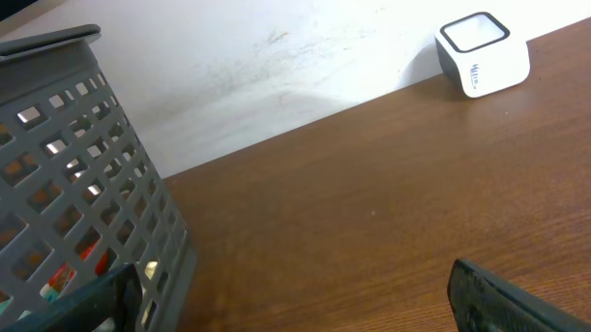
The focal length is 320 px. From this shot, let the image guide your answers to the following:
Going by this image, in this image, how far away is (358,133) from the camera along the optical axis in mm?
527

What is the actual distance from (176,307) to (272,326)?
0.325ft

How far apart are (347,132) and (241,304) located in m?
0.334

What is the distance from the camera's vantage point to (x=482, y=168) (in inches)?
13.66

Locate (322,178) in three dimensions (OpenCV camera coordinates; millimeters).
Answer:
(40, 18, 459)

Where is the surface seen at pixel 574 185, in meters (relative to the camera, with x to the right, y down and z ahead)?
(0.258, 0.018, 0.286)

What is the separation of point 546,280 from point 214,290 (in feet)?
1.023

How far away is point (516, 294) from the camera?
0.071 m

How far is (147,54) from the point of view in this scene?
0.582 meters

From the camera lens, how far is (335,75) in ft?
1.956

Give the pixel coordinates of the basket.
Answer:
(94,186)

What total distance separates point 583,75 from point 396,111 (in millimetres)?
247

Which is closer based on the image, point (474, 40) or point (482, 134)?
point (482, 134)

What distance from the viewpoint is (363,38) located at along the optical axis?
0.561 meters

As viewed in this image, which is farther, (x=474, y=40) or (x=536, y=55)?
(x=536, y=55)

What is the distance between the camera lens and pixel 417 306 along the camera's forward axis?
25.1 centimetres

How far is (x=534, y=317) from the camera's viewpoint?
6.2 cm
